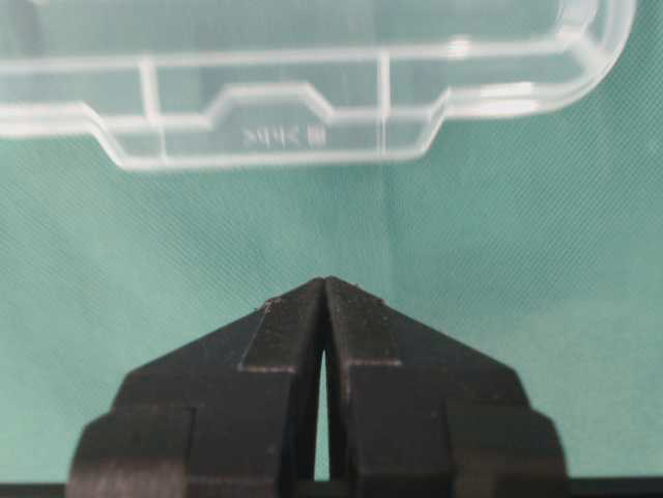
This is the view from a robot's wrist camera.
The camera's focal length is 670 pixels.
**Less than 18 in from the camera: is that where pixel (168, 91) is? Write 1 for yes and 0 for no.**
1

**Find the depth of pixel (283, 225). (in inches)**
8.0 in

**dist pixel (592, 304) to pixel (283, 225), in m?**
0.101 m

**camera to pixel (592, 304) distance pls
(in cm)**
21.4 cm

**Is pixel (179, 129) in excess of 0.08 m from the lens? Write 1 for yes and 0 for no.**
1

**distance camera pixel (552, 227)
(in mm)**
207 mm

